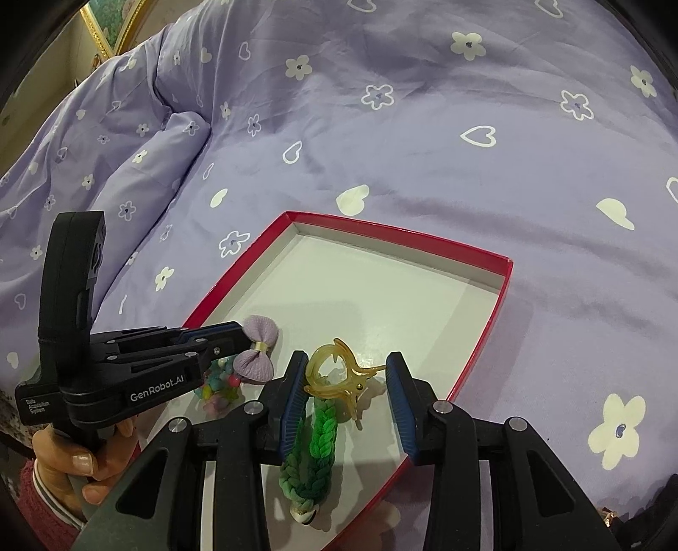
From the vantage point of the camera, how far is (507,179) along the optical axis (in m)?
0.164

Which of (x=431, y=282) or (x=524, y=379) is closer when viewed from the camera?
(x=524, y=379)

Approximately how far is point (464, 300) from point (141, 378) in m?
0.178

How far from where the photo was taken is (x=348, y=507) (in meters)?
0.100

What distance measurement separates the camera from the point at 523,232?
0.144 meters

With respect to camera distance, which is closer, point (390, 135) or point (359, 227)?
point (359, 227)

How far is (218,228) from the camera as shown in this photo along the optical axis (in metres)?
0.314

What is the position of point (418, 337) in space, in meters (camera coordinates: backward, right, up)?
(-0.147, 0.043, -0.027)

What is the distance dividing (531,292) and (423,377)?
8.3 cm

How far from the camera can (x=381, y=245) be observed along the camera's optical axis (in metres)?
0.192

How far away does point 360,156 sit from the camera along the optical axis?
25.9 cm

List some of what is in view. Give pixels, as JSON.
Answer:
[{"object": "green braided band", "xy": [313, 449]}]

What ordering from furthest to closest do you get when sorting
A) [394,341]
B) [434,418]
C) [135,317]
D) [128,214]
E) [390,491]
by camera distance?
1. [128,214]
2. [135,317]
3. [394,341]
4. [390,491]
5. [434,418]

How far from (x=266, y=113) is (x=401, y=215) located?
324mm

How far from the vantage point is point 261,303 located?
22.1cm

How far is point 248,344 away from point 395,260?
0.124m

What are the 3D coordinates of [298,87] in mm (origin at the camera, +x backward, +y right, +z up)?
(-296, -69, 303)

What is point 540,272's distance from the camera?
12.9cm
